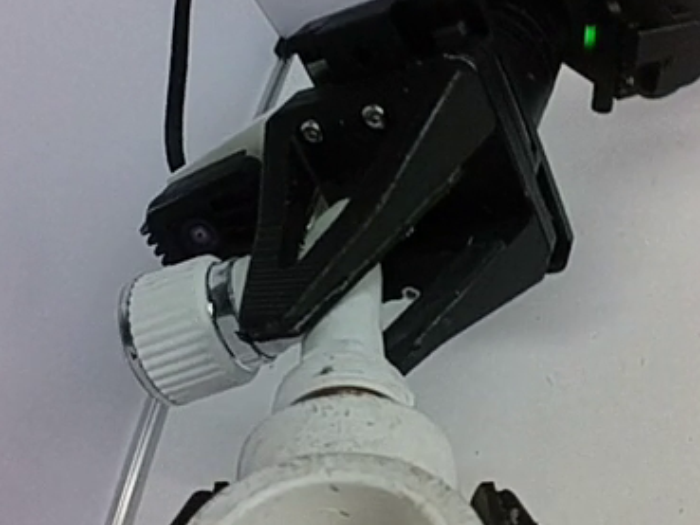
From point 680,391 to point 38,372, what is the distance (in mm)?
485

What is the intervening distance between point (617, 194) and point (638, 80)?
0.779ft

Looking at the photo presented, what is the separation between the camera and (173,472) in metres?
0.513

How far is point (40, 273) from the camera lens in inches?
20.10

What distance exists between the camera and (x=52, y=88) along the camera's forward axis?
20.81 inches

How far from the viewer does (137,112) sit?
2.045 ft

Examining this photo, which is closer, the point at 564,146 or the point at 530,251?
the point at 530,251

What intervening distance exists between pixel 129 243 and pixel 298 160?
47.4cm

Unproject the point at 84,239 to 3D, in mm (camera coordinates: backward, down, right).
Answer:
(-557, -17, -242)

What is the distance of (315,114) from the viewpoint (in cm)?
17.4

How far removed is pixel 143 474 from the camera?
537mm

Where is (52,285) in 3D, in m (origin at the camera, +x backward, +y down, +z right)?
(-0.520, 0.024, -0.257)

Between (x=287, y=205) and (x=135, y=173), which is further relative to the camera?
(x=135, y=173)

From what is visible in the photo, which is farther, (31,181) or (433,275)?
(31,181)

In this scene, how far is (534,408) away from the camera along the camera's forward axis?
0.409 metres

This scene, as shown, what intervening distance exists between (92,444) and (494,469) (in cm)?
35.2

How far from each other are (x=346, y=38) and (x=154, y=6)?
559 mm

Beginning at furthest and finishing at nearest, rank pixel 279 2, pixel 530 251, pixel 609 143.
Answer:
pixel 279 2 > pixel 609 143 > pixel 530 251

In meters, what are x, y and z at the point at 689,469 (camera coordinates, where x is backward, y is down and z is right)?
(-0.336, 0.128, 0.199)

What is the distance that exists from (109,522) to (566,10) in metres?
0.539

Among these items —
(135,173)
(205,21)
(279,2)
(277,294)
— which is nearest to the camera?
(277,294)

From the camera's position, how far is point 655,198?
1.470 ft

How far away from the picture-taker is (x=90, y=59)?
0.569 metres
